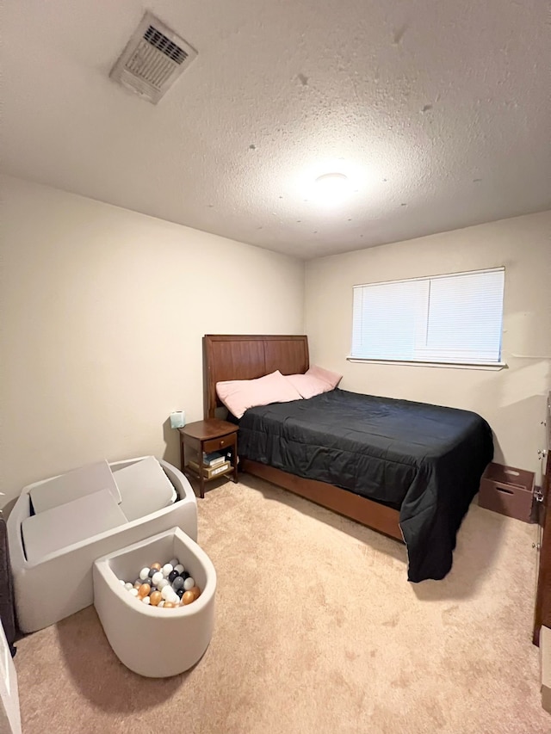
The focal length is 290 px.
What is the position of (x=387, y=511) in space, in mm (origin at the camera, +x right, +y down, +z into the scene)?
(727, 936, 1905)

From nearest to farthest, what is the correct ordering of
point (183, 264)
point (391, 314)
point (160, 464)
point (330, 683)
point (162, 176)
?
point (330, 683)
point (162, 176)
point (160, 464)
point (183, 264)
point (391, 314)

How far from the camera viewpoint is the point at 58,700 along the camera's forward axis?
110 cm

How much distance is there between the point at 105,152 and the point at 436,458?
257 cm

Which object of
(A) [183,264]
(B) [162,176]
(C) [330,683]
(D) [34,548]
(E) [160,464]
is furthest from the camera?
(A) [183,264]

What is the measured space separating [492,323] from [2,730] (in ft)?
11.9

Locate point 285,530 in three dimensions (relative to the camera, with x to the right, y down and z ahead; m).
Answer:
(0.07, 1.16, 2.09)

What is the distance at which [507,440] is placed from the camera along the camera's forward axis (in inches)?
103

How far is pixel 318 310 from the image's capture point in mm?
3947

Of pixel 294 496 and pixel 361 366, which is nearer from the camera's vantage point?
pixel 294 496

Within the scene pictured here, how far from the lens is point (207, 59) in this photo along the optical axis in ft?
3.54

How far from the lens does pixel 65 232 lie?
2.08 meters

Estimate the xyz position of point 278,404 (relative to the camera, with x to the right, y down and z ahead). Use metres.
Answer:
(0.03, 0.38, 3.02)

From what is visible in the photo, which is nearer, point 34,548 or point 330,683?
point 330,683

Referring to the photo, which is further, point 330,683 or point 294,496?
point 294,496

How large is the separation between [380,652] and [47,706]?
1.31 meters

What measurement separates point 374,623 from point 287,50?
95.2 inches

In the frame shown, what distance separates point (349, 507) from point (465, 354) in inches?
73.6

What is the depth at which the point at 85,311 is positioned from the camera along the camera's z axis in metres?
2.21

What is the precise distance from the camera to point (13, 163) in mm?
1713

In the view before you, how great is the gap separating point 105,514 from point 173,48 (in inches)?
84.7

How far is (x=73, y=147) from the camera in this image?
1589 mm

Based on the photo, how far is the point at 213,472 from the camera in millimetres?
2562
